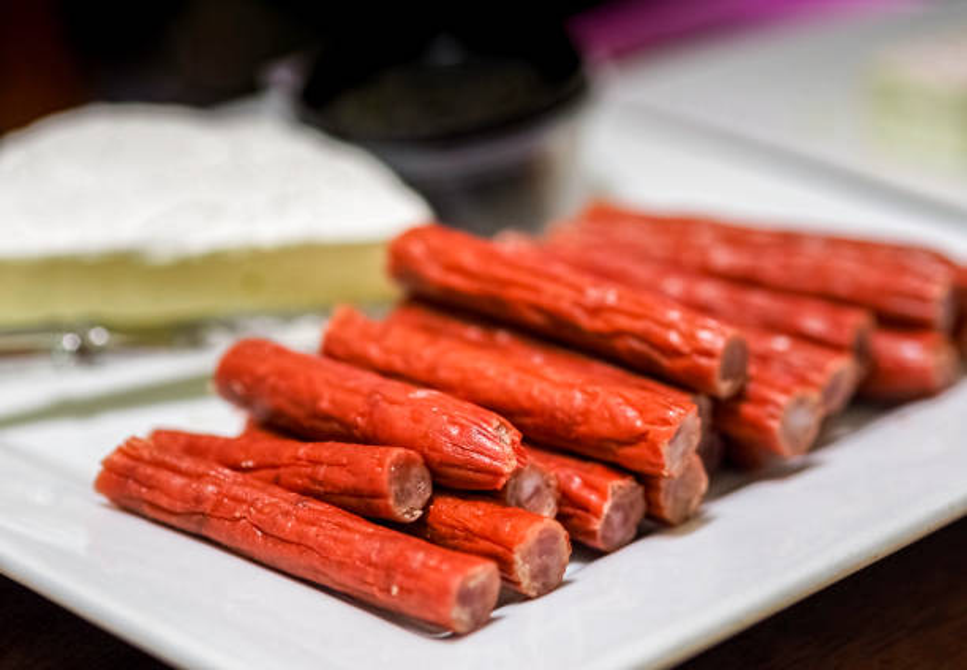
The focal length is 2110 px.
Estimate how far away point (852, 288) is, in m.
0.480
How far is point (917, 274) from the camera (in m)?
0.477
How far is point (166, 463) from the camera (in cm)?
42.5
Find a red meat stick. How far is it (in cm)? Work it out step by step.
Position in the image: (301, 534)
Opposite edges: (105, 465), (493, 604)
Span in the image = √((493 - 105)² + (604 - 465)²) = 412 px
Physical span ≈ 7.8 cm
Depth = focal length × physical span / span in the image = 2110 × 7.8 / 412 = 39.9 cm
